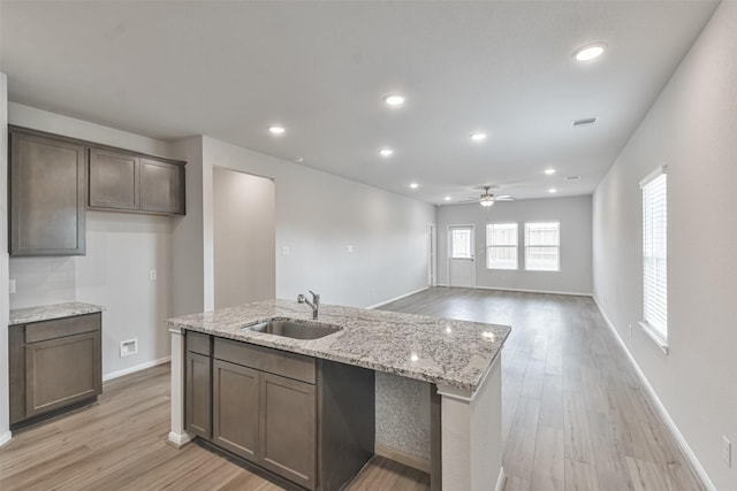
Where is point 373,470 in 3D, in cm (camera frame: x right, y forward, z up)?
(3, 217, -144)

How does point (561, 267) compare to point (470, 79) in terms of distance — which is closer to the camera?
point (470, 79)

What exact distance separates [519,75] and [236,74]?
204 cm

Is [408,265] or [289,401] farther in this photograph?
[408,265]

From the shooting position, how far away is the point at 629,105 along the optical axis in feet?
9.82

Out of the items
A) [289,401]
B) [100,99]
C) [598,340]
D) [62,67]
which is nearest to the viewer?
[289,401]

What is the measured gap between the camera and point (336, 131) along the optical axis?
372 cm

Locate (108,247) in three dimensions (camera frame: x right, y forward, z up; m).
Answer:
(-2.76, 3.62, -0.02)

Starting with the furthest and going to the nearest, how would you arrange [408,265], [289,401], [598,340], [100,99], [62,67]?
[408,265] > [598,340] > [100,99] > [62,67] > [289,401]

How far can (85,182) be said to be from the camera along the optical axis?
10.4 feet

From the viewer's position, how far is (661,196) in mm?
2879

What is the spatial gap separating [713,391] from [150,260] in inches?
196

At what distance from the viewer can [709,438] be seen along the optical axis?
196 centimetres

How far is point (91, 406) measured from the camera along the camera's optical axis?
3039mm

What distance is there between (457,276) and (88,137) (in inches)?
368

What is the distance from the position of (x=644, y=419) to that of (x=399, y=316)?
7.37ft

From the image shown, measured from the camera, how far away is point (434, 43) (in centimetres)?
205

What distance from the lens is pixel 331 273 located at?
5.97m

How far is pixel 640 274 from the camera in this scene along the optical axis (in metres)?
3.57

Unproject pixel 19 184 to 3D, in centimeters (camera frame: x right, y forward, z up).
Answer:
(-281, 274, 49)

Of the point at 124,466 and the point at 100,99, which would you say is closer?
the point at 124,466

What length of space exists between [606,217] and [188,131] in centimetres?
667

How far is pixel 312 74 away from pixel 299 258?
3.22 m
